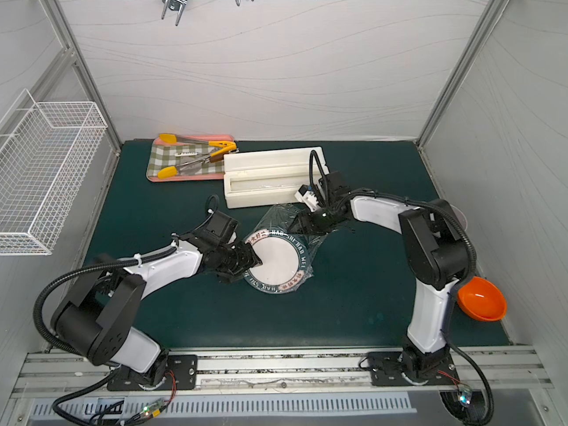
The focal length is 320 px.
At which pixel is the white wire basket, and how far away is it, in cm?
(12, 197), 68.0 cm
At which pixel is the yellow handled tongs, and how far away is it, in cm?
(217, 150), 116.7 cm
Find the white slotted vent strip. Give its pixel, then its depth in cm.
(406, 402), 71.3 cm
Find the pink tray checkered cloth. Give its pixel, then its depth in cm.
(188, 159), 117.3 cm
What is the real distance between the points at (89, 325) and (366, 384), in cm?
63.3
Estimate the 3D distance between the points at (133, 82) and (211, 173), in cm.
39.0
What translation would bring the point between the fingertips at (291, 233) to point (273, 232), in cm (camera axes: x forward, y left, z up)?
0.8, 5.6, 0.0
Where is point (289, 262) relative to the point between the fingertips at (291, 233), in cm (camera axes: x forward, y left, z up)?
-5.0, 1.1, -7.4
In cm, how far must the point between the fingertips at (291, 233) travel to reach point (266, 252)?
9.9
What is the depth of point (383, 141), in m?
1.27
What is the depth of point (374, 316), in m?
0.83
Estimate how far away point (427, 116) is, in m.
1.19
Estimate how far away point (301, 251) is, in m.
0.93
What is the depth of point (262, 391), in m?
0.72
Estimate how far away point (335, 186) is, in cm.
82.7
